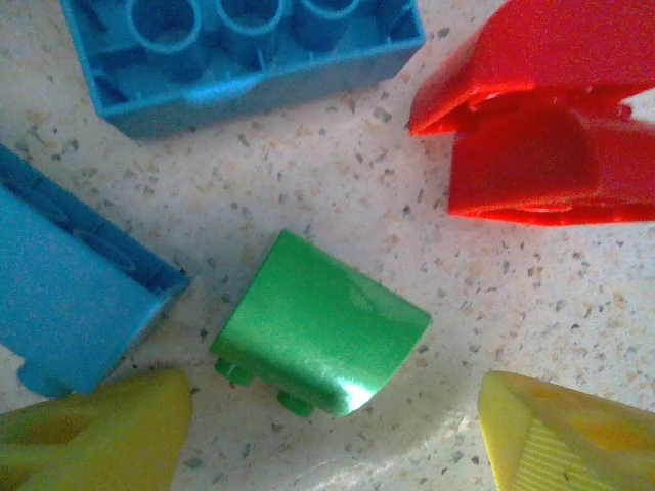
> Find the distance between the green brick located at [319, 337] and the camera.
7.1 centimeters
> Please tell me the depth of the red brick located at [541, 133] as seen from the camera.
7.3 centimeters
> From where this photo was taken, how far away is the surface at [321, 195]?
10.0 centimeters
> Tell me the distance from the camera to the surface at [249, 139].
9.6 centimeters
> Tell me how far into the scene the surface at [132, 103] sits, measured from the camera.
7.0 centimeters
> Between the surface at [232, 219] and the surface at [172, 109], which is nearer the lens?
the surface at [172, 109]
